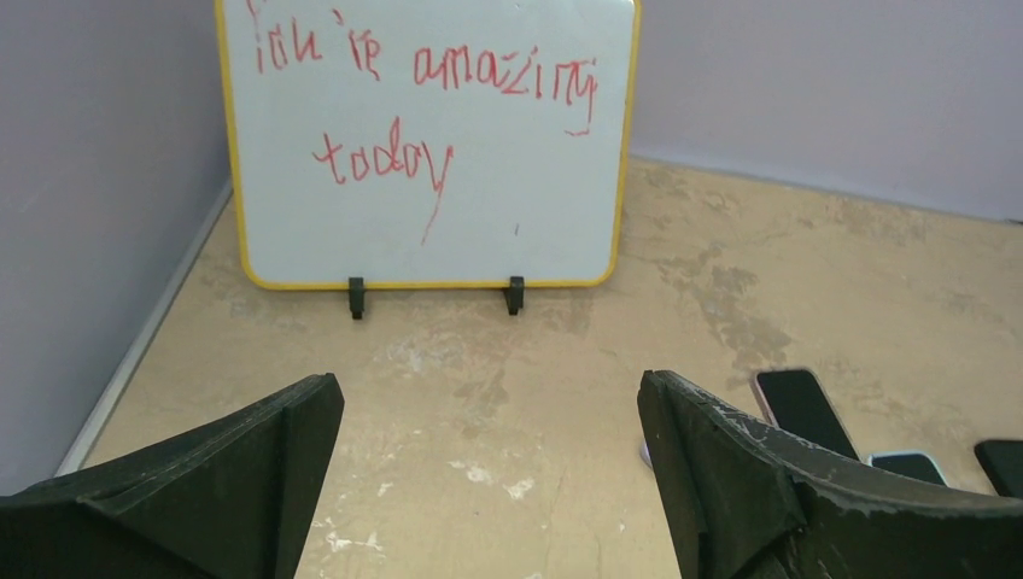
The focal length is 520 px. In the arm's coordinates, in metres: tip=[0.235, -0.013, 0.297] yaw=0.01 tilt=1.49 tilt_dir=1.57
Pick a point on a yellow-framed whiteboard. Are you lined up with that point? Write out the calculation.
Yellow-framed whiteboard: pixel (431, 113)
Where the gripper would land if lowered vertically: (439, 570)
Offset right in the picture ~ -0.047 m
Offset up in the picture ~ 0.324 m
Picture right, in the arm's axes = (cos(yaw), sin(yaw)) = (cos(0.01), sin(0.01)) = (1.000, 0.010)
Picture up, in the arm's axes = (-sin(yaw), cos(yaw)) = (-0.010, 1.000)
Move = offset right * picture right + offset up * picture up = -0.047 * (1.000, 0.010) + 0.324 * (-0.010, 1.000) = (-0.050, 0.324) m
Target = tip + move = (0.235, -0.013) + (-0.050, 0.324) = (0.185, 0.311) m
Distance to move = sqrt((-0.050)**2 + 0.324**2) = 0.328 m
Lined up (within 0.02 m)? 0.328 >= 0.02, so no
